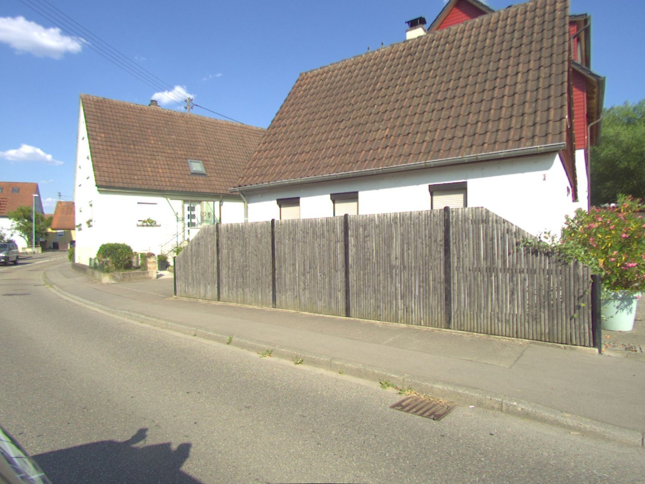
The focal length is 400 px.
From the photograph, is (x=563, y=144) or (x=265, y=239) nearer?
(x=563, y=144)

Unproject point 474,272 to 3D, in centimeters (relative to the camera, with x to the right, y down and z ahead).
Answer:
(222, 44, 587)

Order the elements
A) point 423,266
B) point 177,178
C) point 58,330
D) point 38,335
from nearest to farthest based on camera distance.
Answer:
point 423,266, point 38,335, point 58,330, point 177,178

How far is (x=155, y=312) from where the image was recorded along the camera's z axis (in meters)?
9.94

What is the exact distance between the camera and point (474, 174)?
756cm

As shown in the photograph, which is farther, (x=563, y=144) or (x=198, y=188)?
(x=198, y=188)

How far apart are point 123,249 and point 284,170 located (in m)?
14.0

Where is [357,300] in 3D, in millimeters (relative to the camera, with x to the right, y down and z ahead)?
(626, 1009, 7146)

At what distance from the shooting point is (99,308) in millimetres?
11232

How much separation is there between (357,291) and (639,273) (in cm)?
424

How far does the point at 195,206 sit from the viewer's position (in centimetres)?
2311

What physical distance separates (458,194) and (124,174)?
1907 centimetres

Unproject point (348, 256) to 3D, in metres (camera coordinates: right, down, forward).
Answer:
(0.48, 0.25, 7.23)

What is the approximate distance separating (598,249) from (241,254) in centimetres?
676

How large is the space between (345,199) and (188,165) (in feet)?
57.5

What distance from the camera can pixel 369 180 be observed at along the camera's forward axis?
8.85 meters

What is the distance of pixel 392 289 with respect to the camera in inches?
263

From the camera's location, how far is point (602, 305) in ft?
16.1

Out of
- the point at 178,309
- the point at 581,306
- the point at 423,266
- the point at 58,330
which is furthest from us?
the point at 178,309

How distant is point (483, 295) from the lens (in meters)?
5.82

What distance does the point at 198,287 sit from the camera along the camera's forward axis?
10107 mm

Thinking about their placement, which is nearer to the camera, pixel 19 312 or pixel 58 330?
pixel 58 330

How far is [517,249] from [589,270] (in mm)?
857
